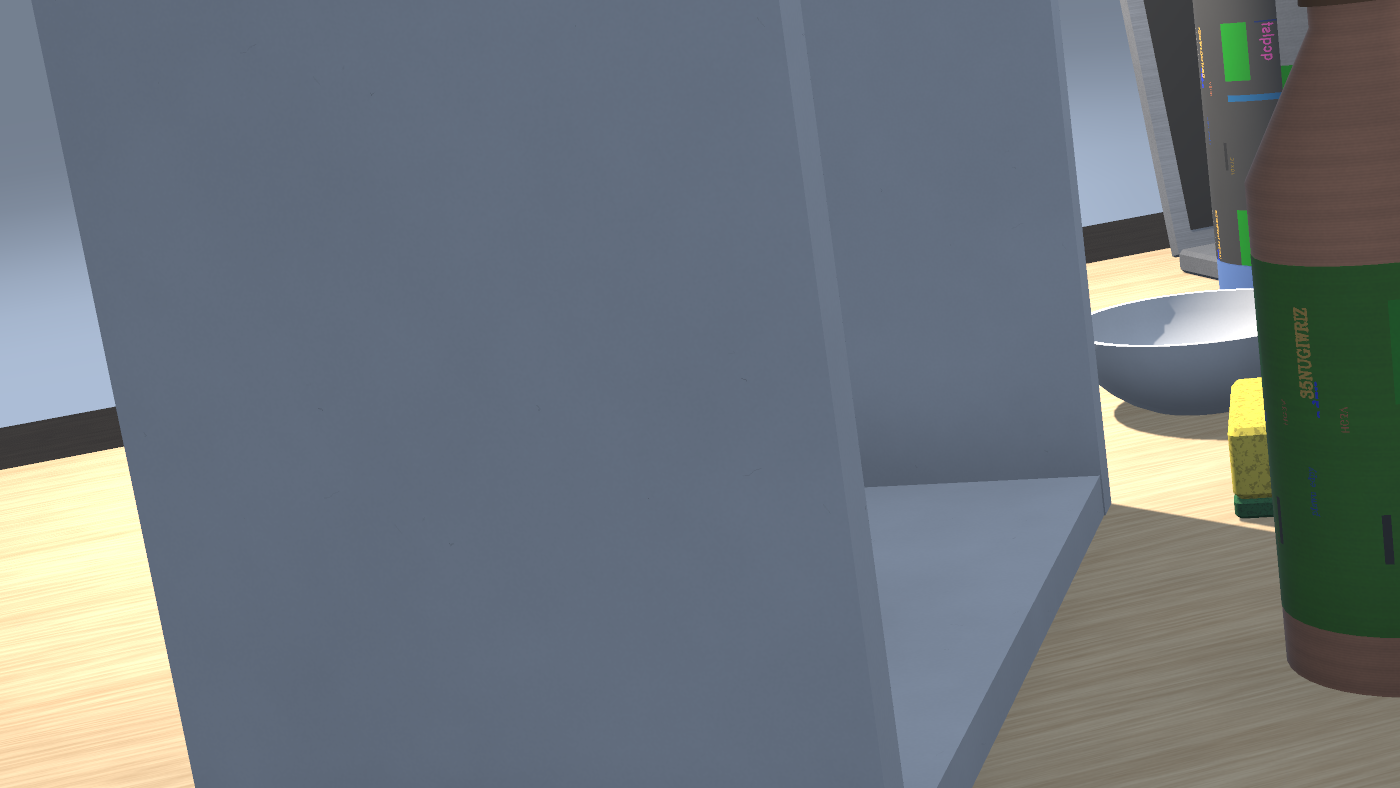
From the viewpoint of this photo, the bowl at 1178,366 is 75 cm away.
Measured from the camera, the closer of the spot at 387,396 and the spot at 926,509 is the spot at 387,396.
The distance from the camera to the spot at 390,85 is 40 cm.
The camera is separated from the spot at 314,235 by 42 cm.
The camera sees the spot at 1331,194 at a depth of 47 cm.
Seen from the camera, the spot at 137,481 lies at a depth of 45 cm.
